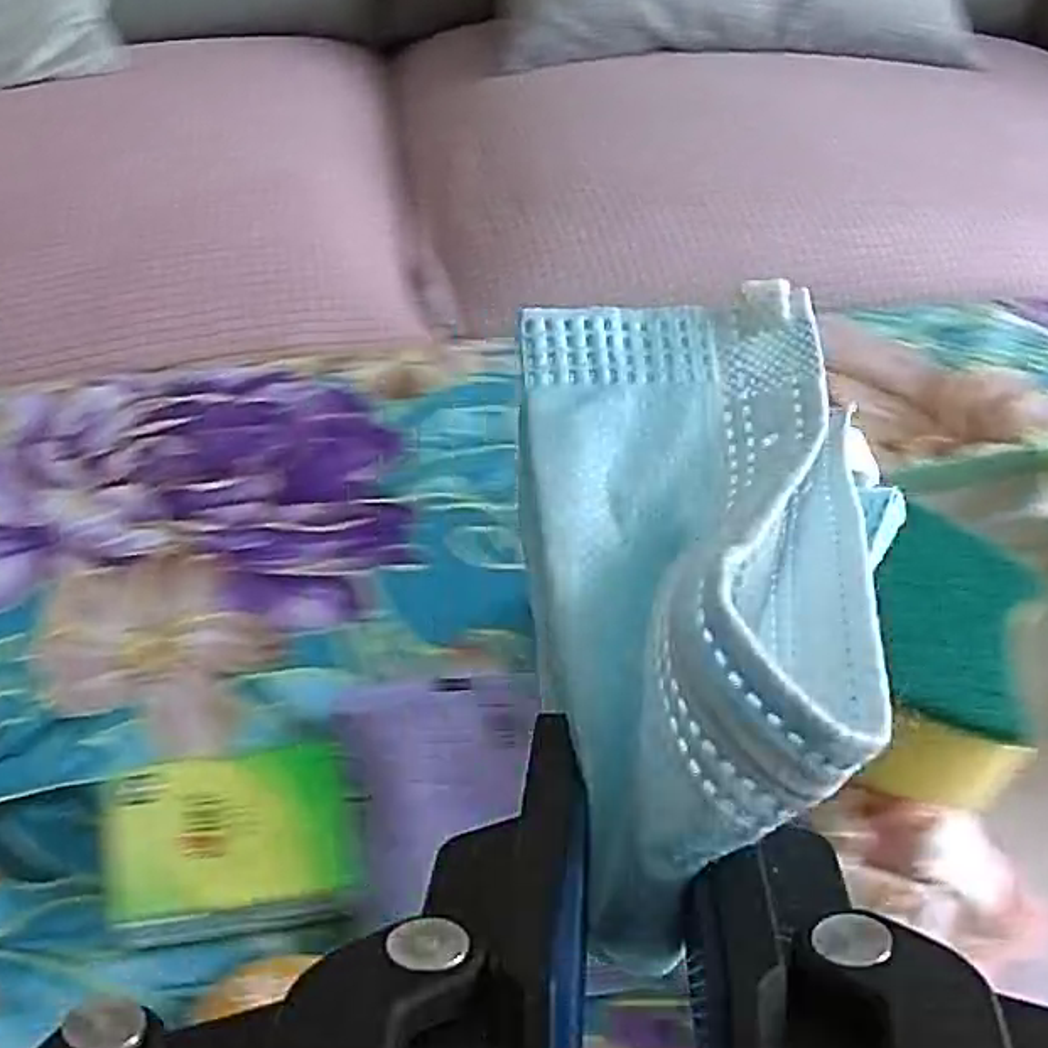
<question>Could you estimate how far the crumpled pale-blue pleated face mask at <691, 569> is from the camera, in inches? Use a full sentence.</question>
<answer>The estimated depth of the crumpled pale-blue pleated face mask at <691, 569> from the camera is 4.0 inches.</answer>
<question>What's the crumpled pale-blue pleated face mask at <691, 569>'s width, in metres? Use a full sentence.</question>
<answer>The span of the crumpled pale-blue pleated face mask at <691, 569> from edge to edge is 0.036 metres.</answer>
